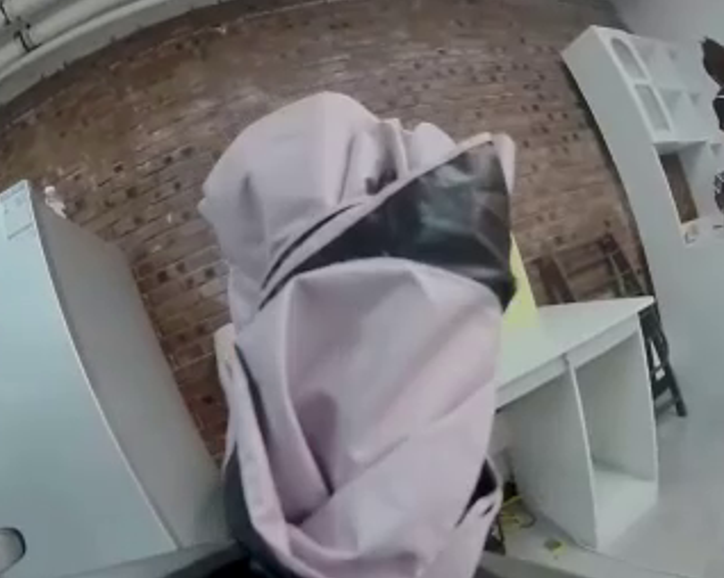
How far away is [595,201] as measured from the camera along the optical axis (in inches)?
62.79

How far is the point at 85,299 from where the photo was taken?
634mm

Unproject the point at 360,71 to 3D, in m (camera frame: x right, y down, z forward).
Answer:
(0.003, -0.918, 1.401)

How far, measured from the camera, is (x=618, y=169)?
61.37 inches

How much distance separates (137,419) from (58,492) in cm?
23.0

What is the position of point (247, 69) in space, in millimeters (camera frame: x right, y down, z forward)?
(-441, -906, 1301)

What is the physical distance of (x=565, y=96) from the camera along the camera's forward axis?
5.428ft

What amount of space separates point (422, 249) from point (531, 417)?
114.7 centimetres

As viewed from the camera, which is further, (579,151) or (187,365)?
(579,151)

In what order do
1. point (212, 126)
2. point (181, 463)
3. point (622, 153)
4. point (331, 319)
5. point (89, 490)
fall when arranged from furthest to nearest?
point (622, 153)
point (212, 126)
point (181, 463)
point (89, 490)
point (331, 319)

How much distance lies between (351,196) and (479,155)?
0.094 feet

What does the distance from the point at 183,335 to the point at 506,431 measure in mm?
1229

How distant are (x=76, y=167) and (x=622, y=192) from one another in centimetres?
252.3

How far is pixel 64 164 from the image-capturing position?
109.5cm

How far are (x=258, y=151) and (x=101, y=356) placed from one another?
752 mm

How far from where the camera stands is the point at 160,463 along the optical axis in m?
0.64

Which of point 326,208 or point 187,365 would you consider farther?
point 187,365

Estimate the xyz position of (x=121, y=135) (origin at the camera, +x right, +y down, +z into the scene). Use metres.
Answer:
(-0.897, -0.638, 1.159)

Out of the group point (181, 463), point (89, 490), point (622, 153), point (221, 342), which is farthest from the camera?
point (622, 153)

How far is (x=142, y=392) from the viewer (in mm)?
728

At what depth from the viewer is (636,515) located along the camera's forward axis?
0.81 meters

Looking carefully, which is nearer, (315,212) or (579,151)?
(315,212)

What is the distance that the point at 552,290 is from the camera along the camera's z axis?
4.577ft
